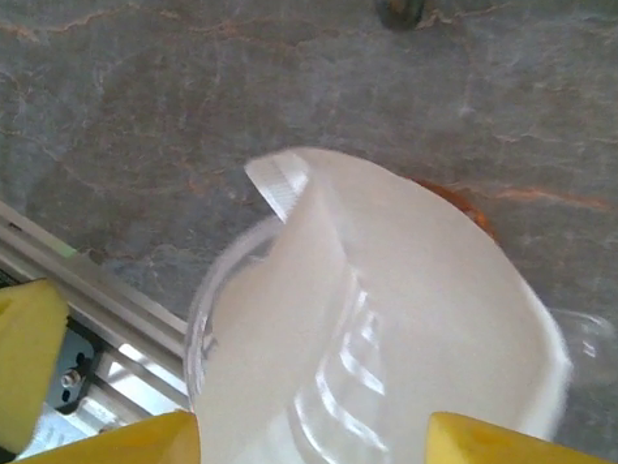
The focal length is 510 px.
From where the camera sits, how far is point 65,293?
379 millimetres

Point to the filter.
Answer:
(411, 314)

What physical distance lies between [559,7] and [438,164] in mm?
99

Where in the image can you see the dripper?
[198,343]

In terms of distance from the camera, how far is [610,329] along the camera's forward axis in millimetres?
271

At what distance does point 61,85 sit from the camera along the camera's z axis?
1.173ft

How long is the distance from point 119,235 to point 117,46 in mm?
127

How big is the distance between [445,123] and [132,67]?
8.11 inches

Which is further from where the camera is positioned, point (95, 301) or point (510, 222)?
point (95, 301)

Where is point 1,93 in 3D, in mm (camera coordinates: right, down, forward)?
(-225, -102, 374)

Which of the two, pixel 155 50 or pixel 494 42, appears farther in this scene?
pixel 155 50

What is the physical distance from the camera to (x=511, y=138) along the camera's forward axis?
0.275 m

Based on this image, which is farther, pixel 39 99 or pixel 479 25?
pixel 39 99

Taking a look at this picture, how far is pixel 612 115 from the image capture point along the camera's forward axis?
25.9 cm

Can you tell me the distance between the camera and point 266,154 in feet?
1.045

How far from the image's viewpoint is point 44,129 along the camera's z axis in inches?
14.43

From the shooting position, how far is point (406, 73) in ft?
0.942

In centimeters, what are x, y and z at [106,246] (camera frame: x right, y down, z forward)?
(-14.5, 1.1, 36.3)

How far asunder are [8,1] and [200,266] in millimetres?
234
